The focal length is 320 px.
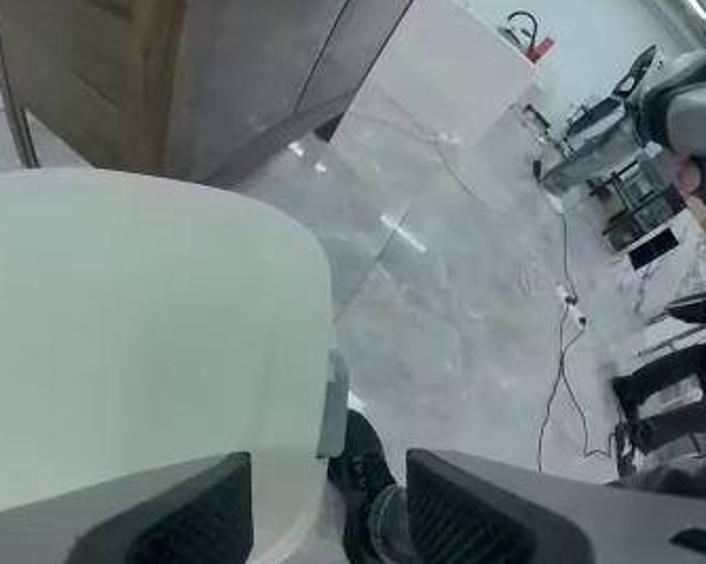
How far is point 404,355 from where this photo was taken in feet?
2.45

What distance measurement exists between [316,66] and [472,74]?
4.116ft

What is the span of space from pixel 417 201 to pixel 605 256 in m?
2.22

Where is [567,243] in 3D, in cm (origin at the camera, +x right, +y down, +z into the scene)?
(136.8, -25.4, 183.7)

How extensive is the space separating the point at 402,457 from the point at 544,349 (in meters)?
0.77

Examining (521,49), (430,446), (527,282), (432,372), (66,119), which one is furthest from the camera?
(521,49)

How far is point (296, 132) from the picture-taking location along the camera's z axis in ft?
2.32

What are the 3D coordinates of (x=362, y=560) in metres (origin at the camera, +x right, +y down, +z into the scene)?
(0.022, 0.476, 0.433)

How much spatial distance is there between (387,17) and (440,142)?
97.3cm

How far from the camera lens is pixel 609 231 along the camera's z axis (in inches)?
109.25

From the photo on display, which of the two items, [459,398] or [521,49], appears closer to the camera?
[459,398]

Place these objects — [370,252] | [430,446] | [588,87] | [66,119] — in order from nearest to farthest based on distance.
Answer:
[66,119], [430,446], [370,252], [588,87]

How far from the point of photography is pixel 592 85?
12.294 feet

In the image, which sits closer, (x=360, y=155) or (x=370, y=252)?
(x=370, y=252)

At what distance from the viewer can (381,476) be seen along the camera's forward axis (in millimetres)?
463

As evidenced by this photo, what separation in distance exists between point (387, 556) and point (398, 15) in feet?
3.71

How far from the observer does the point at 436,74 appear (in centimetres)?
146.4

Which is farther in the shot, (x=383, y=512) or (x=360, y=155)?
(x=360, y=155)

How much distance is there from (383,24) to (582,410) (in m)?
1.42

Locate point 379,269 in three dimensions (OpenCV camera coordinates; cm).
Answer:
(7.1, -3.4, 85.4)

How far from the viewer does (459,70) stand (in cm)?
141.0

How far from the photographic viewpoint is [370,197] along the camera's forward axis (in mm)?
1003

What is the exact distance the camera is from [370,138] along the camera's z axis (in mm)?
1218
